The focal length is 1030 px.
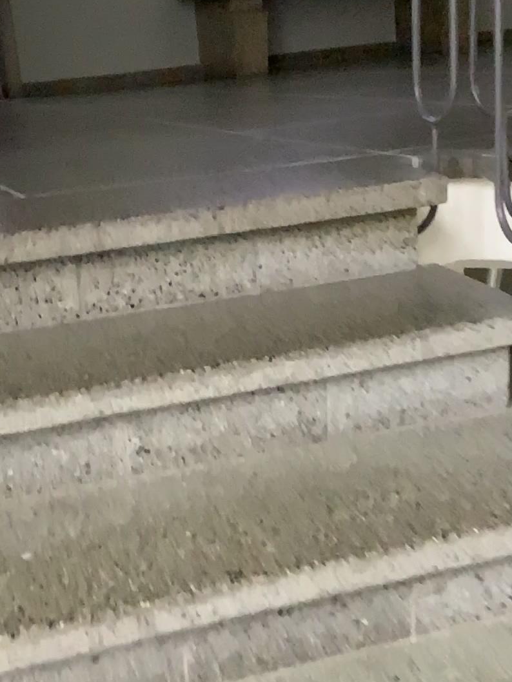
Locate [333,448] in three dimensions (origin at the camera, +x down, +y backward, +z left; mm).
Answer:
(159, -1536, -114)

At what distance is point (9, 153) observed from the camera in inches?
104

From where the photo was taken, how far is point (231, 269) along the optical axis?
5.79 feet

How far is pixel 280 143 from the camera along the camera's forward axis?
2368 mm

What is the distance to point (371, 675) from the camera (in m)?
1.29

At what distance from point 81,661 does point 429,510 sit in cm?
49

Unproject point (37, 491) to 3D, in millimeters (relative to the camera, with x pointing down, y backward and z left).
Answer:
(212, -1437, 306)

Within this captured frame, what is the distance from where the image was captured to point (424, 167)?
2099 mm

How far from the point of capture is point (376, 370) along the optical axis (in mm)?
1531

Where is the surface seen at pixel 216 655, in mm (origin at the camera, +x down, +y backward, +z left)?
(386, -1261, 48)

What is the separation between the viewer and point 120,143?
8.50 ft

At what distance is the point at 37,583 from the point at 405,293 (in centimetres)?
78

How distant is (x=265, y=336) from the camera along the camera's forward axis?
1.62 metres

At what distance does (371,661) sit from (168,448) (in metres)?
0.41

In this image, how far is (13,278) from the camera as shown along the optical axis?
1.65 metres

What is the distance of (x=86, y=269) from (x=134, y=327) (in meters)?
0.14
